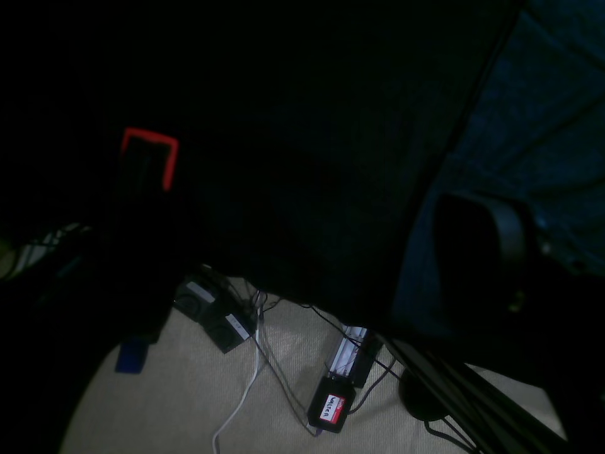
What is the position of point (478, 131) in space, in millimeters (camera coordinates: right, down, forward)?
(122, -66, 232)

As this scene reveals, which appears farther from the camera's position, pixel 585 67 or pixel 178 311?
pixel 178 311

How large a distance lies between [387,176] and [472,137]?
0.226 ft

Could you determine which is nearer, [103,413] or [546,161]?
[546,161]

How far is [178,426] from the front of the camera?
0.965 m

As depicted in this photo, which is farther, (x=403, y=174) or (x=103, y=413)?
(x=103, y=413)

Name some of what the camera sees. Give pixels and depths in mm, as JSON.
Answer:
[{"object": "red label", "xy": [331, 404], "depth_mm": 922}, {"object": "pale floor", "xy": [191, 391], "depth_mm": 960}]

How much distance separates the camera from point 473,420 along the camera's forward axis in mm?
442

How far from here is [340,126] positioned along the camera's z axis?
21.4cm

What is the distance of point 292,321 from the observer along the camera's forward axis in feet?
3.236

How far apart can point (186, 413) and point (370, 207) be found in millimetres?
987

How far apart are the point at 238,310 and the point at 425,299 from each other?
77.8cm

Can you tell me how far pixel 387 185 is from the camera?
22.2cm

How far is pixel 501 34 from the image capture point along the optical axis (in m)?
0.228

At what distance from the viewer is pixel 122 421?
941 millimetres

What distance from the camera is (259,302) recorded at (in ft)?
3.171

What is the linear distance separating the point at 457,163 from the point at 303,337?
2.796 feet

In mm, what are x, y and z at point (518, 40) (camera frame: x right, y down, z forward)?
(152, -131, 233)
